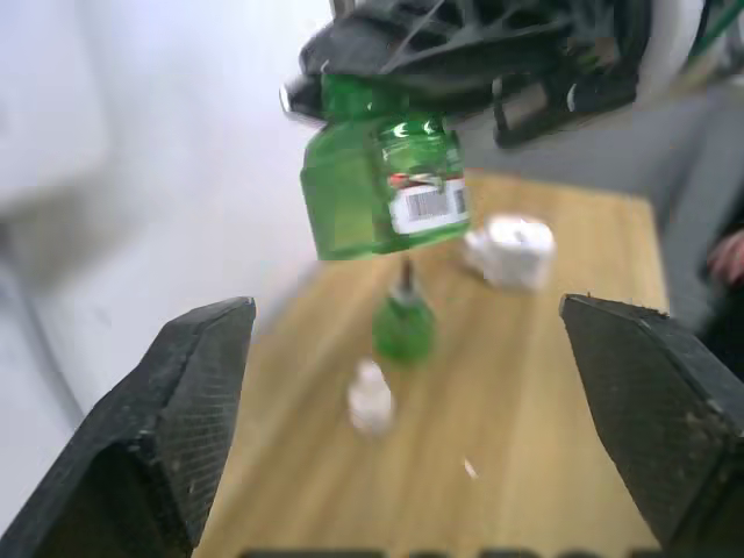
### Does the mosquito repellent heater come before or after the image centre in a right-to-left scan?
before

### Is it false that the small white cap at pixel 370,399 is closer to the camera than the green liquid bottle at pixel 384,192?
yes

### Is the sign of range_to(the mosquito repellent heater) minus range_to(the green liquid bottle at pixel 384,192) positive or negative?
positive

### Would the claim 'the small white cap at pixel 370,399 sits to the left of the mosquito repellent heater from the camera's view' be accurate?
yes

